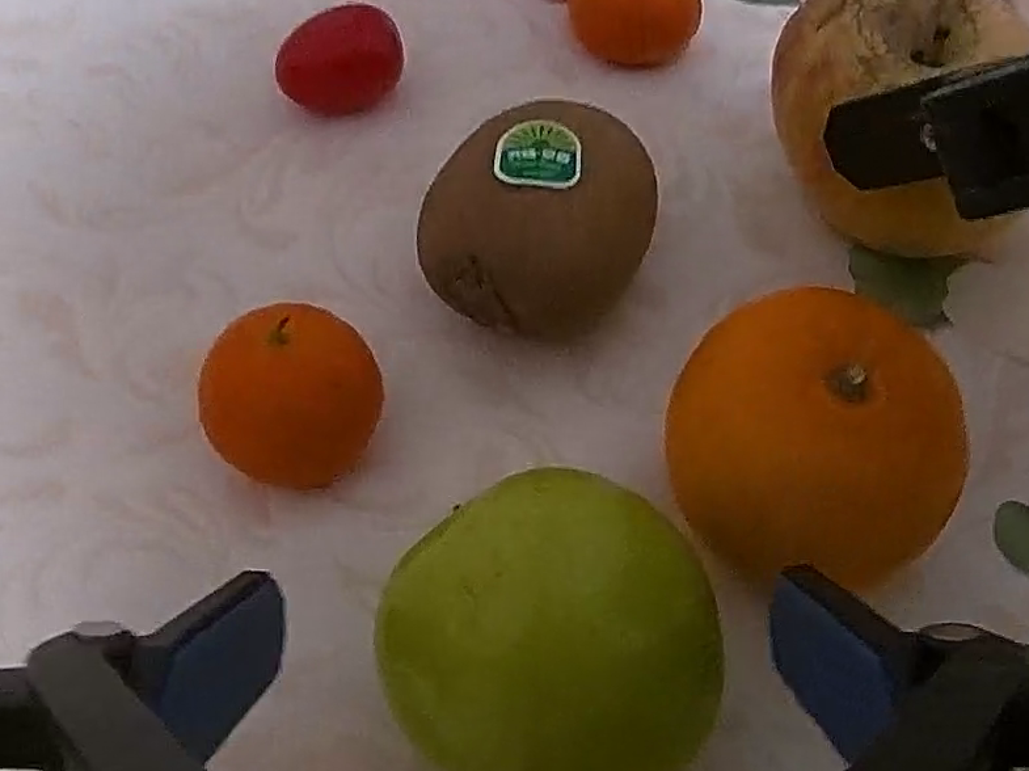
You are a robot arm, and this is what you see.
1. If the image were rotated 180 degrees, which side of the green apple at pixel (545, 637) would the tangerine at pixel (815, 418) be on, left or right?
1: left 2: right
1
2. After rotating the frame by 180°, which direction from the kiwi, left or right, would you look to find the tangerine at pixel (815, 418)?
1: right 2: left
2
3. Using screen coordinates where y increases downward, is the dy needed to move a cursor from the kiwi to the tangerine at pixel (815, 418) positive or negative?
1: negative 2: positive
2
